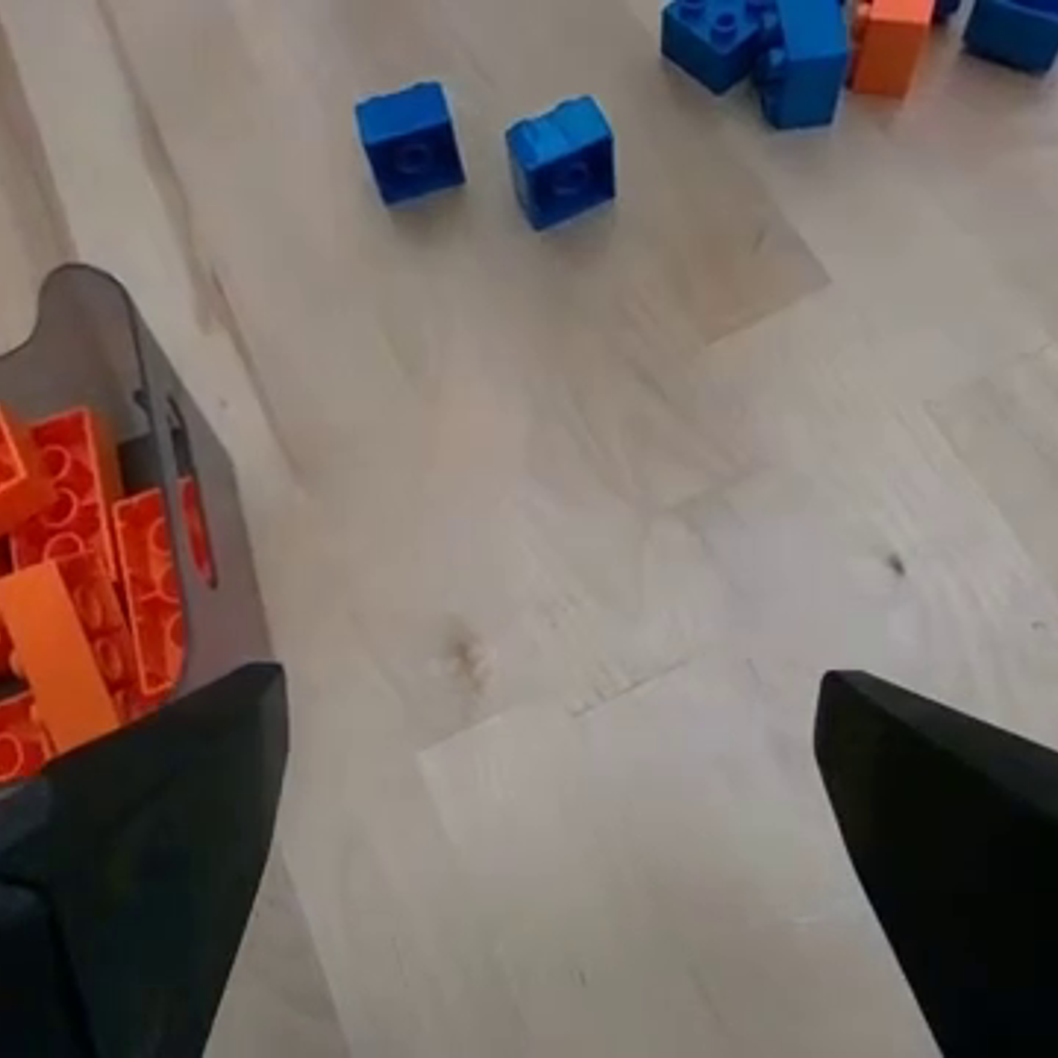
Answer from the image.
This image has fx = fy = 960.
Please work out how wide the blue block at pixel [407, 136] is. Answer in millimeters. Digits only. 30
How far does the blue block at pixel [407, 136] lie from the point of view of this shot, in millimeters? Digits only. 330
